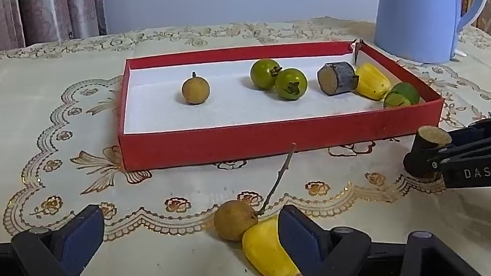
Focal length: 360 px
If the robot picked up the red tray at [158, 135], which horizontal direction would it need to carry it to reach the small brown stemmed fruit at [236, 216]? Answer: right
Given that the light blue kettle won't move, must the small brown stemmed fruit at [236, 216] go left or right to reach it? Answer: right
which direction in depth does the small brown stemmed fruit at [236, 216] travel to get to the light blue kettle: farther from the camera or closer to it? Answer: farther
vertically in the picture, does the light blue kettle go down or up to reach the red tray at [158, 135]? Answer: down
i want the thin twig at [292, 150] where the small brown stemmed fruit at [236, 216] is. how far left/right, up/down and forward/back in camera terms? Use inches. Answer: 2 in left, 1 in down, 3 in back
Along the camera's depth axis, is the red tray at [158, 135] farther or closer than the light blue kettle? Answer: closer
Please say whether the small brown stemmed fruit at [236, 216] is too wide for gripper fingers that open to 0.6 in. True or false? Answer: true
